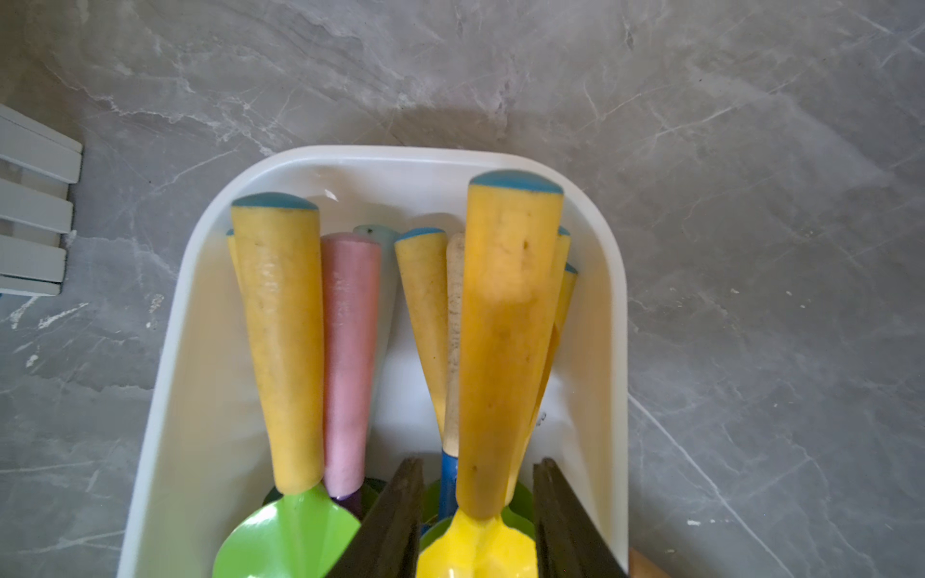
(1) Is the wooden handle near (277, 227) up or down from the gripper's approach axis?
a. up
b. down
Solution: a
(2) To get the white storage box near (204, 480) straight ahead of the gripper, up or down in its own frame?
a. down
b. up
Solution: a
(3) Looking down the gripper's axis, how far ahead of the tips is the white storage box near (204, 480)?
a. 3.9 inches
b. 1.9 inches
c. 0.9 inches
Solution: c
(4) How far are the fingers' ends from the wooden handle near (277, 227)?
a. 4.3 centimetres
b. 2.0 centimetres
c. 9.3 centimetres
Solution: c
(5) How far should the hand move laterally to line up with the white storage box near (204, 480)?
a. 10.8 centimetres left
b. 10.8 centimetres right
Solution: a
